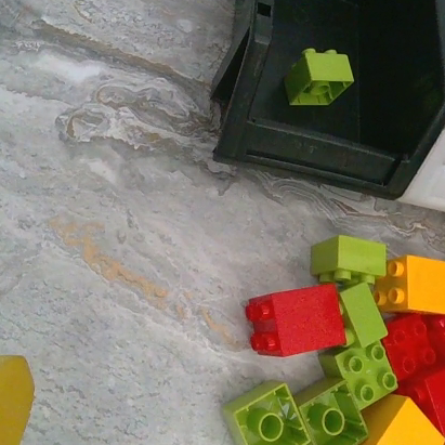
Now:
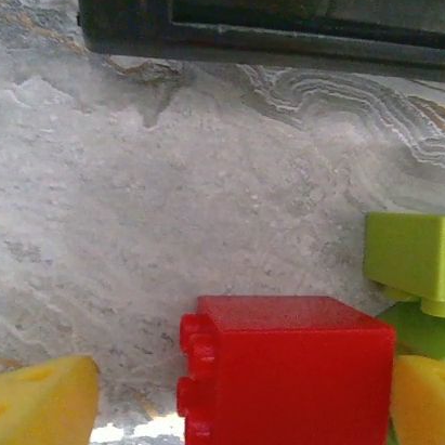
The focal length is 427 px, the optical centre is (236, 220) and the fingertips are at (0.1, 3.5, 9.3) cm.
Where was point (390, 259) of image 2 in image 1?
[321, 258]
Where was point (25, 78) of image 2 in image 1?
[174, 170]
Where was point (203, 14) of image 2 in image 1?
[255, 153]
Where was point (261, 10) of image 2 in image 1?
[274, 153]
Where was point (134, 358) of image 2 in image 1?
[205, 294]
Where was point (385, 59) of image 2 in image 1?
[317, 175]
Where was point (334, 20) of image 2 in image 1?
[298, 160]
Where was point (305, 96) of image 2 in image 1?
[285, 192]
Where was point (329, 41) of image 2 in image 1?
[298, 167]
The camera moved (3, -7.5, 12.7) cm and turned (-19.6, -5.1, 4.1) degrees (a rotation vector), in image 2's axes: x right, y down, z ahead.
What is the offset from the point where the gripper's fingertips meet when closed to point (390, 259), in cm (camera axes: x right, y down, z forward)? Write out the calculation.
Match in image 1: (321, 258)
Lens distortion: small
Without the rotation = (321, 258) rotated by (19.6, 5.1, -4.1) degrees = (362, 101)
Parallax in y = 101 - 259 = -158 px
Pixels from centre = 101 - 220 = -119 px
Depth = (focal length · move down - pixels from centre · move ahead) / parallax = (427 · (-7.5) - (-119) · 12.7) / (-158) = (-3202.5 - (-1511.3)) / (-158) = -1691.2 / (-158) = 10.7 cm
Right of the camera = (x - centre x) · depth / focal length = (390 - 236) · 10.7 / 427 = 3.9 cm
Down from the camera = (y - centre y) · depth / focal length = (259 - 220) · 10.7 / 427 = 1.0 cm
From the fingertips = (right, down, depth) - fingertips = (3.9, 1.0, 10.7) - (0.1, 3.5, 9.3) = (3.8, -2.5, 1.4) cm
Between the fingers? no
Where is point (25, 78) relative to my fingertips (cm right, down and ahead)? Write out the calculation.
Match in image 1: (174, 170)
Lens distortion: small
Without the rotation = (174, 170) rotated by (19.6, 5.1, -4.1) degrees = (199, 14)
Parallax in x = 199 - 25 = 174 px
Pixels from centre = 199 - 236 = -37 px
Depth = (focal length · move right - pixels from centre · move ahead) / parallax = (427 · 3 - (-37) · 12.7) / 174 = (1281 - (-469.9)) / 174 = 1750.9 / 174 = 10.1 cm
Right of the camera = (x - centre x) · depth / focal length = (25 - 236) · 10.1 / 427 = -5.0 cm
Down from the camera = (y - centre y) · depth / focal length = (78 - 220) · 10.1 / 427 = -3.4 cm
From the fingertips = (right, down, depth) - fingertips = (-5.0, -3.4, 10.1) - (0.1, 3.5, 9.3) = (-5.1, -6.9, 0.8) cm
Between the fingers? no
